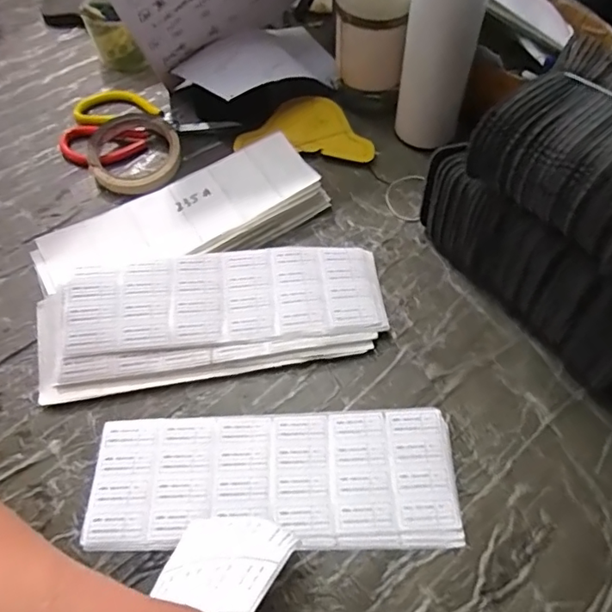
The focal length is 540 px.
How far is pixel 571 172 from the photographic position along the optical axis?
0.326m

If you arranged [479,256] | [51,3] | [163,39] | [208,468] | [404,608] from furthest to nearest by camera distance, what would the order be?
[51,3]
[163,39]
[479,256]
[208,468]
[404,608]

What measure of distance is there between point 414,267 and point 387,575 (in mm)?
245

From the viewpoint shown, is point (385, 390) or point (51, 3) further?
point (51, 3)

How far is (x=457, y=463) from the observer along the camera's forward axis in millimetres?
406

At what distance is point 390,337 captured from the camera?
0.455 m

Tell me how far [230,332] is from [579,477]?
0.278 m

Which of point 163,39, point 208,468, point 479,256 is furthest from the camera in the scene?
point 163,39

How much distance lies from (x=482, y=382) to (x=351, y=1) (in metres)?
0.363

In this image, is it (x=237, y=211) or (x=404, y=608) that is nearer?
(x=404, y=608)

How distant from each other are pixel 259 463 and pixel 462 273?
9.44 inches

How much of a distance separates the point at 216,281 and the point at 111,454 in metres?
0.153

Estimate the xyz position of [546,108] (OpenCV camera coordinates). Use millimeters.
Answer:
(160, -132, 342)

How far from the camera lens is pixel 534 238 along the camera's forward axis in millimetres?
399

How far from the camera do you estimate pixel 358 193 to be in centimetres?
54.0

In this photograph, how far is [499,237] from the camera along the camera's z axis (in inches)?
16.84

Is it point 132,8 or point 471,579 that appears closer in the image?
point 471,579

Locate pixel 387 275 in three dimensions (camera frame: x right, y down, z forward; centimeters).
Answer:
(7.4, -2.9, 48.7)

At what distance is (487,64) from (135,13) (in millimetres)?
335

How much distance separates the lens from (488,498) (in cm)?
39.4

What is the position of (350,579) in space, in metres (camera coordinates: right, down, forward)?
(0.029, 0.175, 0.372)

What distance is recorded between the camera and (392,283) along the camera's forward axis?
482mm

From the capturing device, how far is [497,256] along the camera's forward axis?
1.451ft
